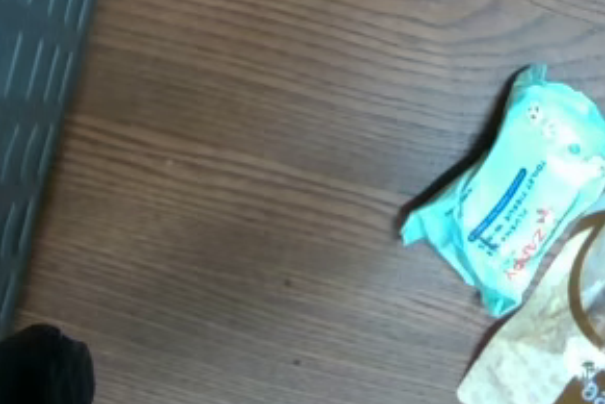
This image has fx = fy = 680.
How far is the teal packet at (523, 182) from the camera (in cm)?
36.7
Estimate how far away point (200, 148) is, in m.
0.376
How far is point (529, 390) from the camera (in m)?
0.362
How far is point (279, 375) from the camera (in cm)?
37.6
